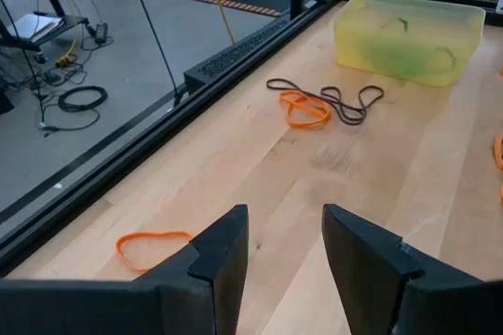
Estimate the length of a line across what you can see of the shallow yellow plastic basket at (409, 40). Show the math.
Real span ≈ 17.9 cm
Edges: (334, 29), (475, 49)
Span in the image = √((475 - 334)² + (49 - 29)²) = 142 px
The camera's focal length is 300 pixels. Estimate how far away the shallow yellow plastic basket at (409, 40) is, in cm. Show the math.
Distance from the camera = focal length · real span / span in the image = 300 · 17.9 / 142 = 37.8 cm
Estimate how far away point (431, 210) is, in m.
0.28
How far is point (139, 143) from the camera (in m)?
0.34
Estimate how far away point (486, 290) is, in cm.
3.9
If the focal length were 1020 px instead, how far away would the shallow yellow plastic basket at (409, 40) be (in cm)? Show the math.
Distance from the camera = focal length · real span / span in the image = 1020 · 17.9 / 142 = 128.6 cm
